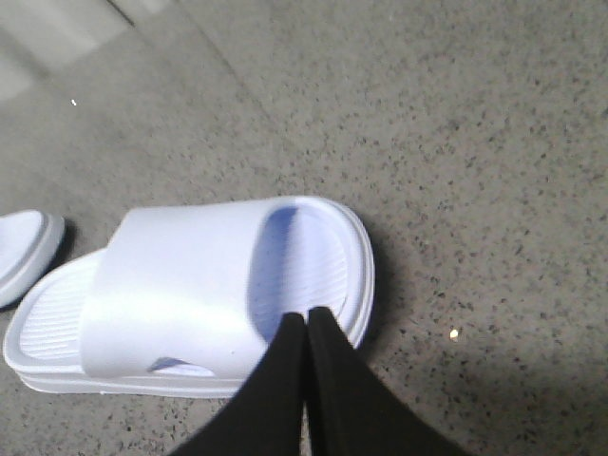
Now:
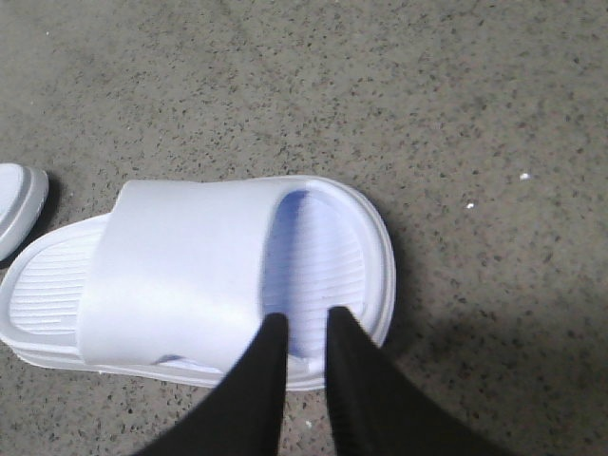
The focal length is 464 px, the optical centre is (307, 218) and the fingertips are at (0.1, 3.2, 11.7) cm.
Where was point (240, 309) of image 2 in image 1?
[230, 311]
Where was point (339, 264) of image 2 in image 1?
[324, 269]
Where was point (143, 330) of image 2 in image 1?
[140, 336]
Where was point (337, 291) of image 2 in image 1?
[322, 293]
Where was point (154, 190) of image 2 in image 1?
[154, 215]
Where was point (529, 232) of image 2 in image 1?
[501, 229]
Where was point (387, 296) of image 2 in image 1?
[366, 292]
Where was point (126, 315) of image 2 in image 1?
[125, 324]
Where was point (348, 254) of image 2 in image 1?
[332, 258]
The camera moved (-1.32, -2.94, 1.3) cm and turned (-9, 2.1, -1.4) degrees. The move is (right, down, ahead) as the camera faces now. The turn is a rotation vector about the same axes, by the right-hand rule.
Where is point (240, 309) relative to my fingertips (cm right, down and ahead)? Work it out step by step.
Same point in image 1: (230, 311)
Lens distortion: small
With the camera's turn undone = (230, 311) rotated by (9, -2.1, 1.4) degrees = (213, 235)
Shift in y = 235 - 309 = -74 px
Pixels from centre = 235 - 218 = 17 px
Depth = (focal length * move down - pixels from centre * move ahead) / shift = (464 * (-2.94) - 17 * 1.3) / (-74) = (-1364.16 - 22.1) / (-74) = -1386.26 / (-74) = 18.7 cm
Right of the camera = (x - centre x) * depth / focal length = (240 - 307) * 18.7 / 464 = -2.7 cm
Down from the camera = (y - centre y) * depth / focal length = (309 - 218) * 18.7 / 464 = 3.7 cm
From the fingertips = (right, down, depth) - fingertips = (-2.7, 3.7, 18.7) - (0.1, 3.2, 11.7) = (-2.8, 0.5, 7.0) cm
Between the fingers? no
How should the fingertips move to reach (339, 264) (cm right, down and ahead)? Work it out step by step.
Same point in image 1: (324, 269)
Lens distortion: small
With the camera's turn undone = (324, 269) rotated by (9, -2.1, 1.4) degrees = (307, 196)
Shift in y = 196 - 264 = -68 px
Pixels from centre = 196 - 218 = -22 px
Depth = (focal length * move down - pixels from centre * move ahead) / shift = (464 * (-2.94) - (-22) * 1.3) / (-68) = (-1364.16 - (-28.6)) / (-68) = -1335.56 / (-68) = 19.6 cm
Right of the camera = (x - centre x) * depth / focal length = (339 - 307) * 19.6 / 464 = 1.4 cm
Down from the camera = (y - centre y) * depth / focal length = (264 - 218) * 19.6 / 464 = 1.9 cm
From the fingertips = (right, down, depth) - fingertips = (1.4, 1.9, 19.6) - (0.1, 3.2, 11.7) = (1.3, -1.3, 7.9) cm
Between the fingers? no
